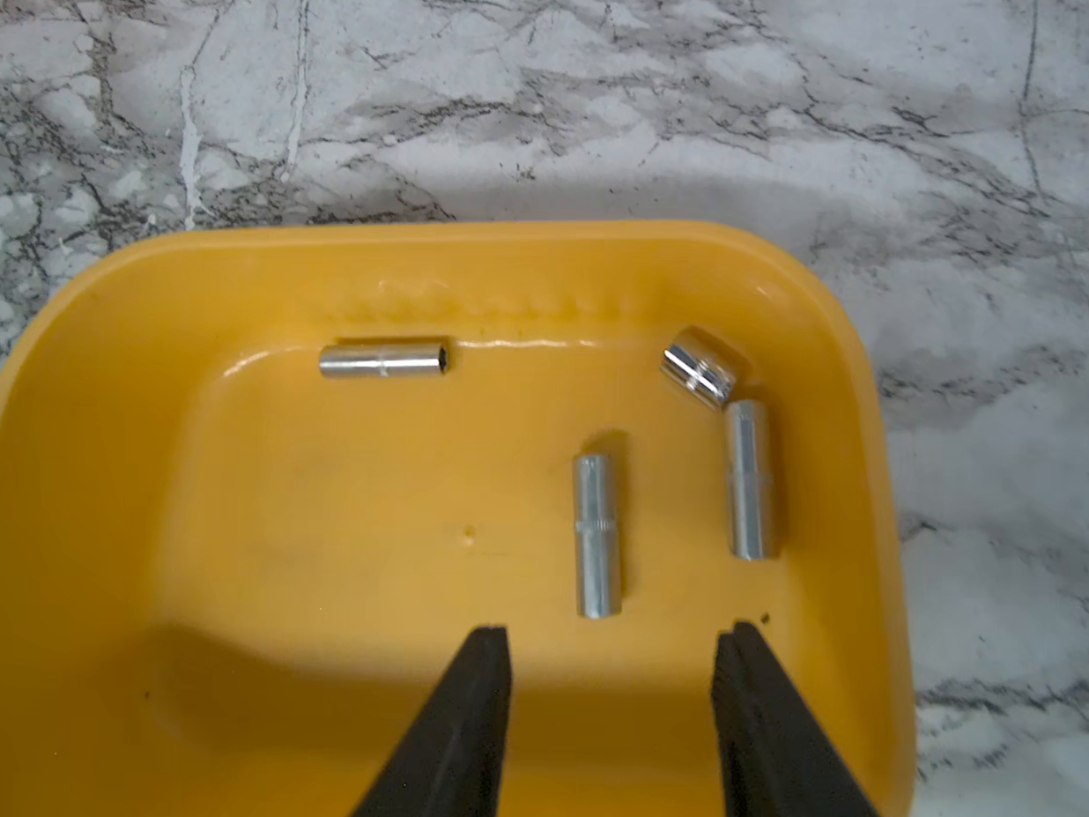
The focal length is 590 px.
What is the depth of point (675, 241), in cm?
17.0
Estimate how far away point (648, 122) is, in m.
0.255
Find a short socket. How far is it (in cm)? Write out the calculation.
Location: (694, 363)
Endpoints: (670, 343), (729, 399)
Span in pixels = sqrt((729 - 670)^2 + (399 - 343)^2) = 81 px
Real span: about 2.7 cm
Depth = focal length * real span / span in pixels = 590 * 2.7 / 81 = 19.7 cm
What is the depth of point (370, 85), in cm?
27.0
